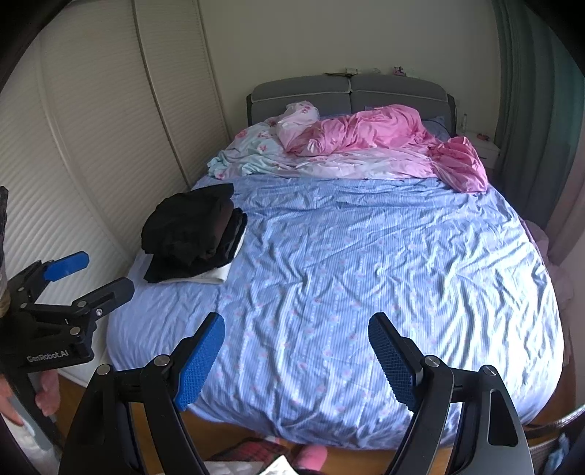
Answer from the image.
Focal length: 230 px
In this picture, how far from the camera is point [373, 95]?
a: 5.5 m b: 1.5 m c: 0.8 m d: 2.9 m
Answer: b
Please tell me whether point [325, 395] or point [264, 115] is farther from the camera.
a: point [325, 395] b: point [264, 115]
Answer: b
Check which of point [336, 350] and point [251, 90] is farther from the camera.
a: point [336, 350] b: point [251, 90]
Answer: b
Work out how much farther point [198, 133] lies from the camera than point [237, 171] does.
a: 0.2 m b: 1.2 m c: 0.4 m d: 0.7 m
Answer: d
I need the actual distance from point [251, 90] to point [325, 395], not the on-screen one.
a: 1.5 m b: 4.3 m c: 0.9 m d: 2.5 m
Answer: d
